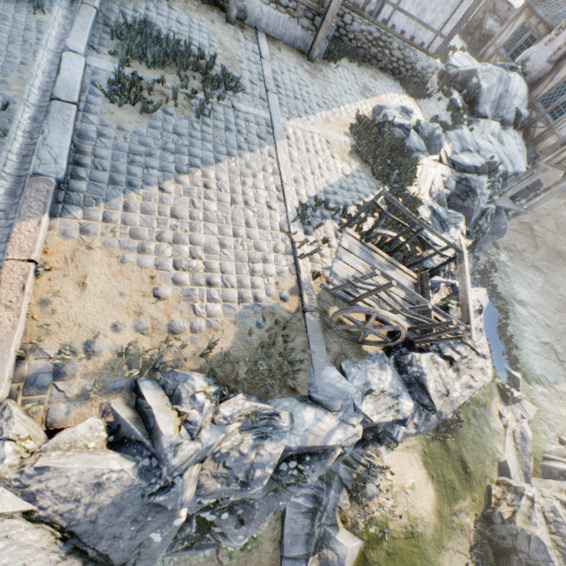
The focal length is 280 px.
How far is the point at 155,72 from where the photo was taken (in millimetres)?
6051

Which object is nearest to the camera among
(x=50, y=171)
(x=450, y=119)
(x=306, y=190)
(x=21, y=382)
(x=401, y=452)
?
(x=21, y=382)

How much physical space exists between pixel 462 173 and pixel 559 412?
21833mm

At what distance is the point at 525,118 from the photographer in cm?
1412

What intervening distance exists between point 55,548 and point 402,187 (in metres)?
8.97

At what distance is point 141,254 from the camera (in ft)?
14.0

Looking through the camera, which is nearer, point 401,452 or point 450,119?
point 450,119

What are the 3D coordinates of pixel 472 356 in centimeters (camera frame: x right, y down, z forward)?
(386, 150, 576)

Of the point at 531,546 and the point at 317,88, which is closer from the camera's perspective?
the point at 317,88

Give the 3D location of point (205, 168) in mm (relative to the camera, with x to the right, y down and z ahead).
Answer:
(-1500, -2219, 5484)

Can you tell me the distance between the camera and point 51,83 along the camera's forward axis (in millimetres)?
4879

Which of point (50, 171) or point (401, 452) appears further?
point (401, 452)

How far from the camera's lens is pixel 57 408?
317cm

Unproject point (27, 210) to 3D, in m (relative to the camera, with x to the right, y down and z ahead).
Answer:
(-3.39, -0.96, 3.76)

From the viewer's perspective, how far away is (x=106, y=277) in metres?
3.95

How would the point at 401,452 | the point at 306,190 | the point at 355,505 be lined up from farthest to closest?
the point at 401,452
the point at 355,505
the point at 306,190

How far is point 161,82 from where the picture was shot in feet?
19.3

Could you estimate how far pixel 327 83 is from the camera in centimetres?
888

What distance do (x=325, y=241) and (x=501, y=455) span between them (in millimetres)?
19322

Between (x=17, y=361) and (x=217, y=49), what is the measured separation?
8133mm

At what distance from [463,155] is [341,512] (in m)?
13.7

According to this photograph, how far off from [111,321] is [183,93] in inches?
204

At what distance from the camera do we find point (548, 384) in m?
21.7
